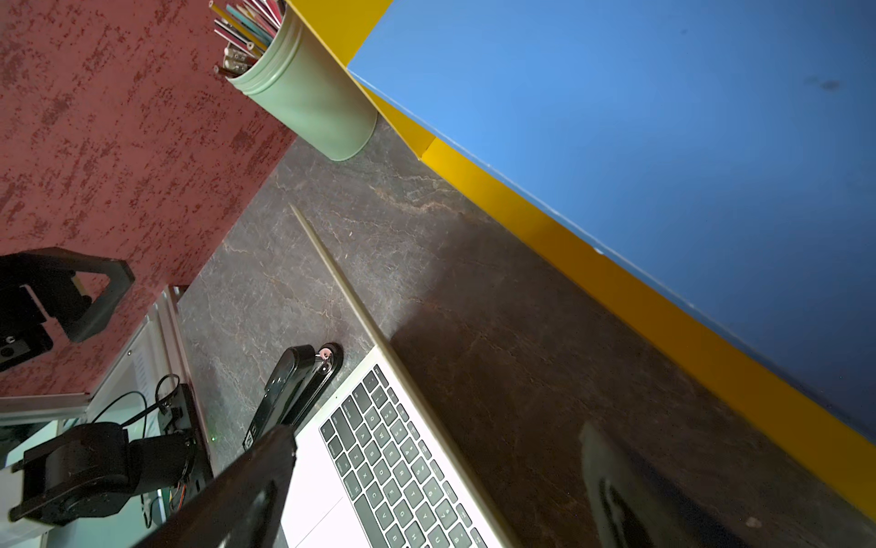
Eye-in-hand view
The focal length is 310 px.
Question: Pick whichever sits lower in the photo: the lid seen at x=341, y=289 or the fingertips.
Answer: the fingertips

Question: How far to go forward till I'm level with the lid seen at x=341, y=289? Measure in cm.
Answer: 28 cm

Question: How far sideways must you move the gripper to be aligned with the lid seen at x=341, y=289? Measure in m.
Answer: left by 0.12 m

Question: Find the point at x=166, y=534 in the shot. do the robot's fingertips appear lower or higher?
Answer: higher

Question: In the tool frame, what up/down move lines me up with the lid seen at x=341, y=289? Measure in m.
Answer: down by 0.11 m

